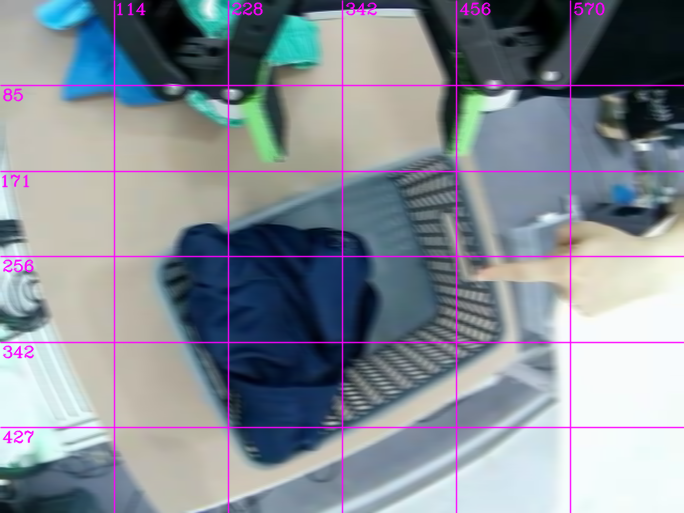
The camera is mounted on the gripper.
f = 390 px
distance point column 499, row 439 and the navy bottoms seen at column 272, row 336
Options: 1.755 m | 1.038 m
1.755 m
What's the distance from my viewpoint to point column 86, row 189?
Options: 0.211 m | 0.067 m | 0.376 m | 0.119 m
0.376 m
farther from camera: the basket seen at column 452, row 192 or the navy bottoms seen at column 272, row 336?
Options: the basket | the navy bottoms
the basket
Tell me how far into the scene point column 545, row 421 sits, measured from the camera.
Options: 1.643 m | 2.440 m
1.643 m
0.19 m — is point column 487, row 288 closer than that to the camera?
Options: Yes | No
No
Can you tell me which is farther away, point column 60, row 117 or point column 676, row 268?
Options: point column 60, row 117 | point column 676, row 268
point column 60, row 117
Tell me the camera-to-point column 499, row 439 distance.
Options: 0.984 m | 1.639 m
1.639 m
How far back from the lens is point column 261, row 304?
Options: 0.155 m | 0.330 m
0.330 m
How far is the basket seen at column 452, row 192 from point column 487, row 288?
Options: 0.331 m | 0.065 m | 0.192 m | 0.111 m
0.111 m
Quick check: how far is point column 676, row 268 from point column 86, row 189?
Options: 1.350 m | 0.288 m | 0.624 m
0.624 m
